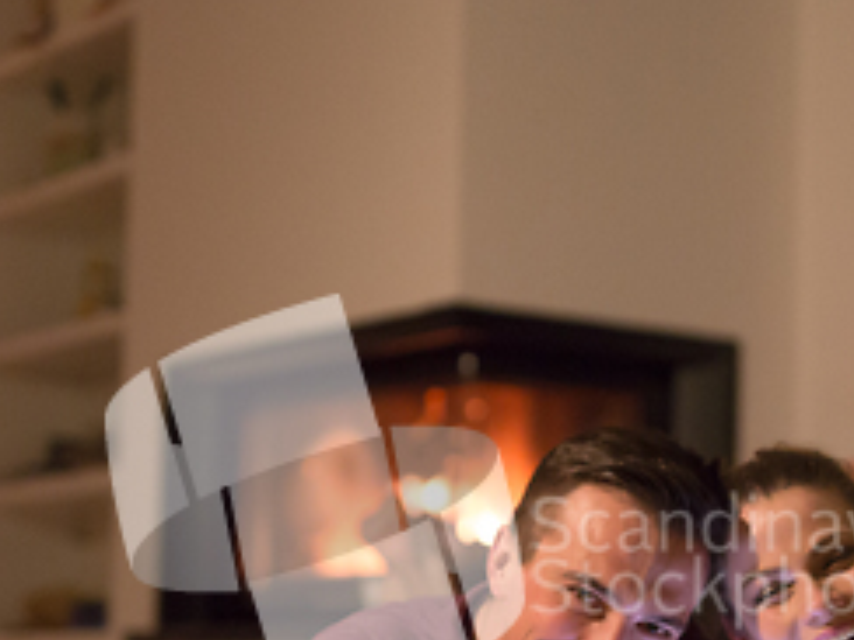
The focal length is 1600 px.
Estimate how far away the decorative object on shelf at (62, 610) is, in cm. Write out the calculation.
Endpoints: (22, 608), (106, 608)
Physical size ≈ 24.4 cm
Size in pixels = 106 - 22 = 84 px
Depth = focal length * physical size / size in pixels = 1600 * 24.4 / 84 = 464.8 cm
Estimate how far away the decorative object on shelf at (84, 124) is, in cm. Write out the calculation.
Endpoints: (57, 76), (57, 173)
Physical size ≈ 28.9 cm
Size in pixels = 173 - 76 = 97 px
Depth = focal length * physical size / size in pixels = 1600 * 28.9 / 97 = 476.7 cm
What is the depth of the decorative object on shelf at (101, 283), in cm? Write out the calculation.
Endpoints: (98, 257), (98, 313)
Physical size ≈ 16.4 cm
Size in pixels = 313 - 257 = 56 px
Depth = focal length * physical size / size in pixels = 1600 * 16.4 / 56 = 468.6 cm
